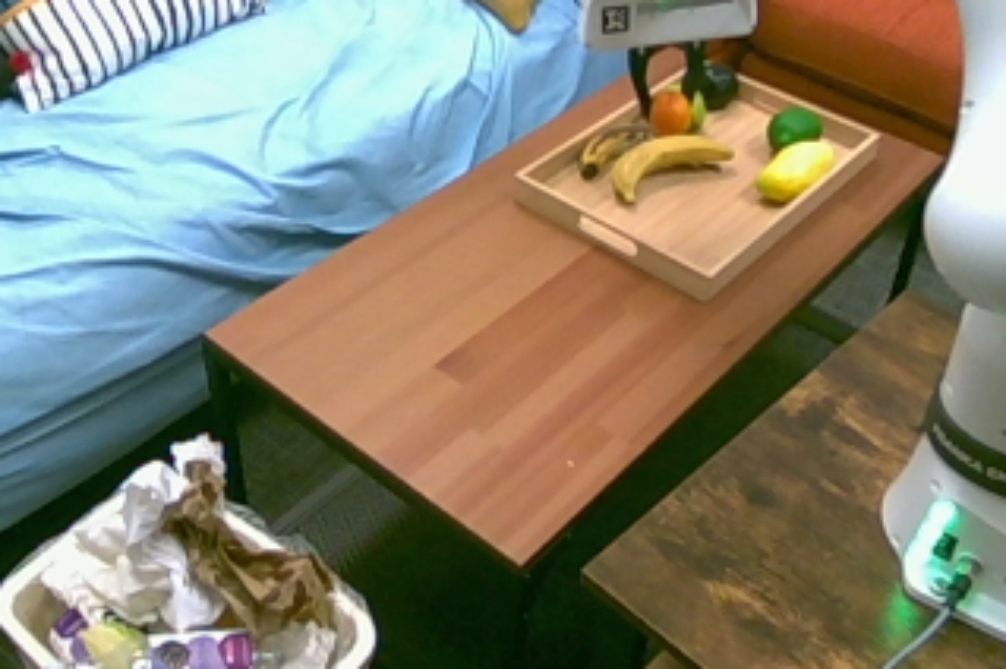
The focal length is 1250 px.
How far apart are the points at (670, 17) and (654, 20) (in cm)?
1.8
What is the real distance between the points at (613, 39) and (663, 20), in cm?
5.9
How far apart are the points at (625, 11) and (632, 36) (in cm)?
3.0
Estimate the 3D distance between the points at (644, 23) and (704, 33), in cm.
7.1
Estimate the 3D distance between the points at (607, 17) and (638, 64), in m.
0.073
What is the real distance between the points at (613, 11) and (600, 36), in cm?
3.1
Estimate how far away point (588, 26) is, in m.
1.382
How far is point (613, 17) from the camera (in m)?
1.381
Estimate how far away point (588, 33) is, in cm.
138.6
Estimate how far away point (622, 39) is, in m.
1.394
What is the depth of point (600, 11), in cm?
137.5
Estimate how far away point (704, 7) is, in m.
1.387
